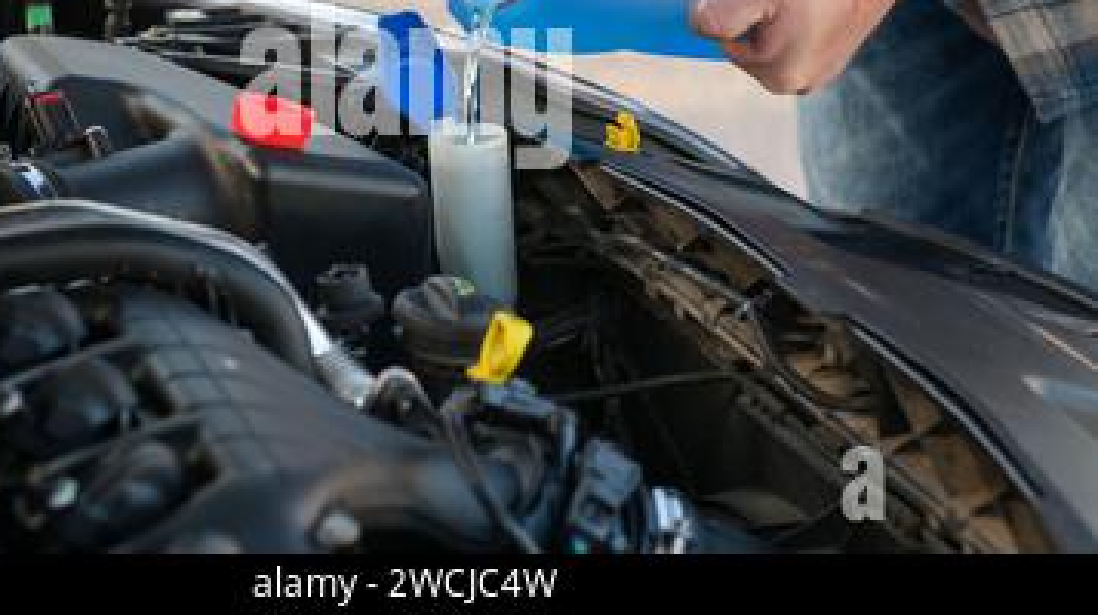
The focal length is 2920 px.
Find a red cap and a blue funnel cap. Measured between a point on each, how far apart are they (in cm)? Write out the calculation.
Red cap: at (272, 121), depth ~ 161.0 cm
Blue funnel cap: at (413, 69), depth ~ 175.8 cm
Offset in the image plane ~ 8.4 cm
Depth offset = 175.8 - 161.0 = 14.8 cm
Total distance = sqrt(offset in the image plane**2 + depth offset**2) = sqrt(8.4**2 + 14.8**2) = 17.0 cm
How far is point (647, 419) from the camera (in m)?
1.644
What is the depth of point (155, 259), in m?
1.452
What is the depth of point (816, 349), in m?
1.563
